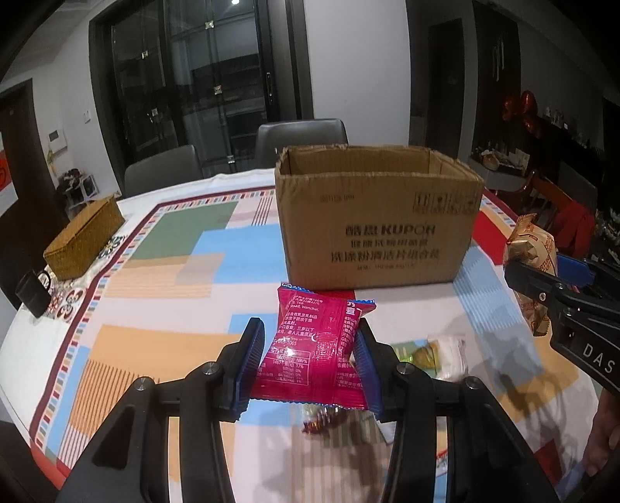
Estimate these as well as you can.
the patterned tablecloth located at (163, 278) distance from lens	35 cm
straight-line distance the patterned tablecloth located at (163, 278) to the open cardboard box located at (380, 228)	34 cm
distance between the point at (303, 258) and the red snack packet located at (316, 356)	18 cm
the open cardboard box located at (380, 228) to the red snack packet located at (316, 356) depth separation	15 cm
